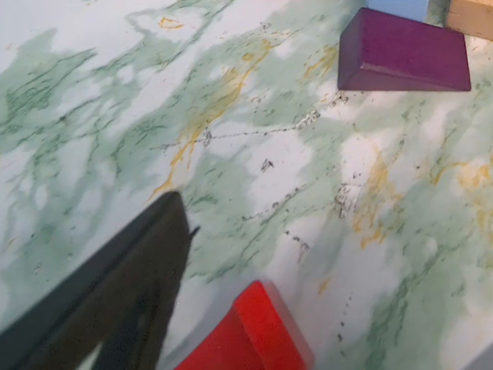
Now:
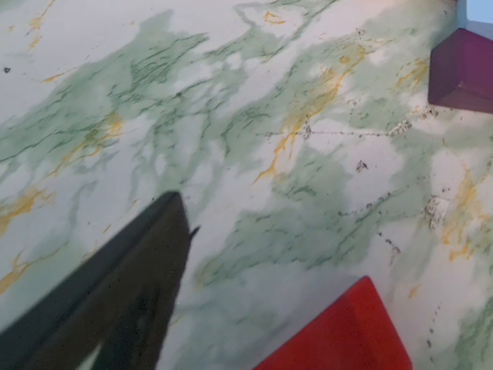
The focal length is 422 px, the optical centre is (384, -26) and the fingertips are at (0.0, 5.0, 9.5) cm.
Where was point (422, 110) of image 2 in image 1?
[331, 98]
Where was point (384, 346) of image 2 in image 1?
[273, 350]
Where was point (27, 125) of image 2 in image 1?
out of view
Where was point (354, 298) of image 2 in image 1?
[242, 306]
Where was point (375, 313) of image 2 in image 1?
[265, 316]
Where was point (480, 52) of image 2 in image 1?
[385, 30]
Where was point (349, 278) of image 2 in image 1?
[253, 283]
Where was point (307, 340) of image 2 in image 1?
[201, 356]
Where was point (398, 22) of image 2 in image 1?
[306, 11]
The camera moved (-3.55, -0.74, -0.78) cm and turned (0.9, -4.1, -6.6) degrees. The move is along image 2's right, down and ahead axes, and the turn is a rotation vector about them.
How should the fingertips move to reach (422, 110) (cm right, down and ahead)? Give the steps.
Same point in image 1: (331, 98)
Lens distortion: small
Corrected for the turn = (331, 98) rotated by (-0.9, 4.1, 6.6) degrees = (347, 99)
Shift in x = 347 - 422 = -75 px
Pixels from centre = 347 - 384 = -37 px
Depth = (focal length * move right - pixels from centre * move ahead) / shift = (422 * (-3.55) - (-37) * (-0.78)) / (-75) = (-1498.1 - 28.86) / (-75) = -1526.96 / (-75) = 20.4 cm
Right of the camera ≈ 1.8 cm
Down from the camera ≈ 6.2 cm
Offset = (right, down, depth) - fingertips = (1.8, 6.2, 20.4) - (0.0, 5.0, 9.5) = (1.8, 1.2, 10.9) cm
If I closed now, would that point be between the fingertips? no
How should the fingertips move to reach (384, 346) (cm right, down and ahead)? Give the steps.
Same point in image 1: (273, 350)
Lens distortion: small
Corrected for the turn = (273, 350) rotated by (-0.9, 4.1, 6.6) degrees = (261, 341)
Shift in x = 261 - 384 = -123 px
Pixels from centre = 261 - 384 = -123 px
Depth = (focal length * move right - pixels from centre * move ahead) / shift = (422 * (-3.55) - (-123) * (-0.78)) / (-123) = (-1498.1 - 95.94) / (-123) = -1594.04 / (-123) = 13.0 cm
Right of the camera ≈ 0.0 cm
Down from the camera ≈ 10.8 cm
Offset = (right, down, depth) - fingertips = (0.0, 10.8, 13.0) - (0.0, 5.0, 9.5) = (0.0, 5.8, 3.5) cm
If I closed now, would that point be between the fingertips? no
